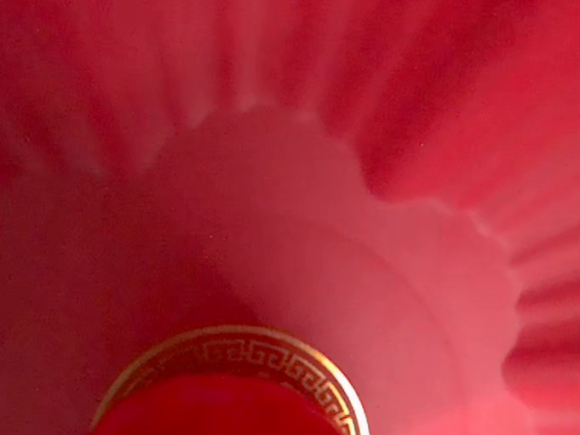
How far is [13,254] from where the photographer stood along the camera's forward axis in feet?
0.343

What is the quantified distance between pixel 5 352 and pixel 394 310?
78 mm

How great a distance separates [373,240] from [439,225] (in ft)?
0.041

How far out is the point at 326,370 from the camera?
116 millimetres

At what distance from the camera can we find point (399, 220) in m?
0.111

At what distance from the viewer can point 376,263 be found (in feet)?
0.371

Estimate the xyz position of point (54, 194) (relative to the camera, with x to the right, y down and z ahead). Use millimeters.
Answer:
(-44, -4, 104)

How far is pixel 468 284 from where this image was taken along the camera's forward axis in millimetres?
115

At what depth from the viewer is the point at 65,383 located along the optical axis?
111 millimetres

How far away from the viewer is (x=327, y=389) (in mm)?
115

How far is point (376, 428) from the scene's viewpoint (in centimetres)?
12.2

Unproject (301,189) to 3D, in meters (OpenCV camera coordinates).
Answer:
(0.002, -0.004, 0.109)

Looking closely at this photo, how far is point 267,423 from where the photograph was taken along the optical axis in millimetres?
82

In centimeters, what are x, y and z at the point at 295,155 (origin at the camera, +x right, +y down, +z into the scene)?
(0.1, -1.0, 10.7)
